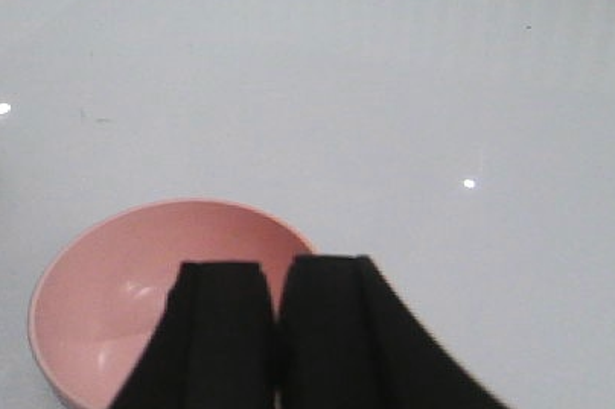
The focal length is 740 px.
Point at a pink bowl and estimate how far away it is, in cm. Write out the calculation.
Position in the image: (128, 288)
Edge pixels: (35, 357), (272, 216)
Size in the image = sqrt((272 - 35)^2 + (357 - 216)^2) = 276 px
True size: about 13.1 cm
Depth = focal length * true size / size in the image = 740 * 13.1 / 276 = 35.1 cm
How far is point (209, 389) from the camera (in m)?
0.084
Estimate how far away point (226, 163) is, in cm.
51.3
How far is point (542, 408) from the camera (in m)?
0.352
